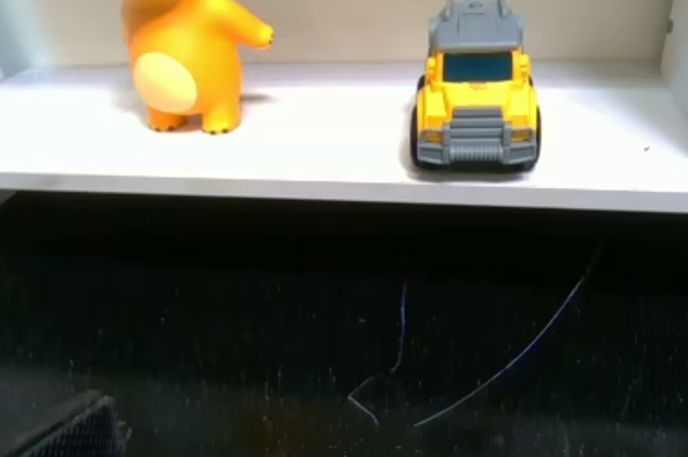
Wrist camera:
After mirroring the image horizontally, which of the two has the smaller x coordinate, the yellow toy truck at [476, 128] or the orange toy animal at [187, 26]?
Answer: the yellow toy truck
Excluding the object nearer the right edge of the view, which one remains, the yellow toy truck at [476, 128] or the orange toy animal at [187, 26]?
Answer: the orange toy animal
